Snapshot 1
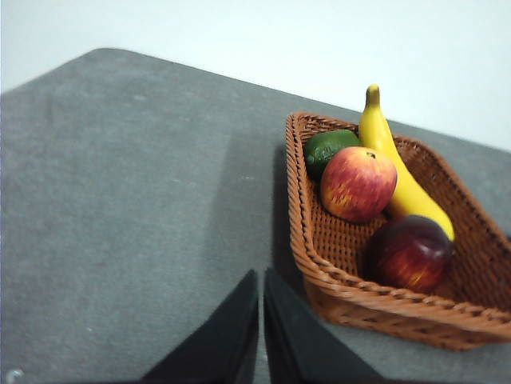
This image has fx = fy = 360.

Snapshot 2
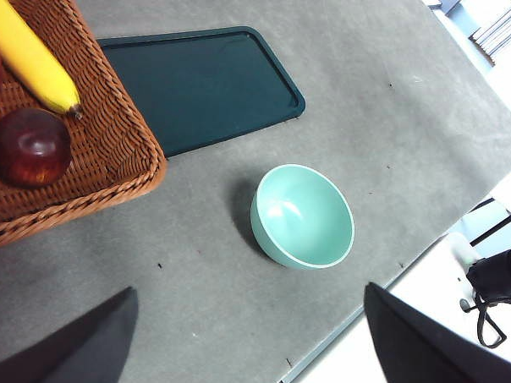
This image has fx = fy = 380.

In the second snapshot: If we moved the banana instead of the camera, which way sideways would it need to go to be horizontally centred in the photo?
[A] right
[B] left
A
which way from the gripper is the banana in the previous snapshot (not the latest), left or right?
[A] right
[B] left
A
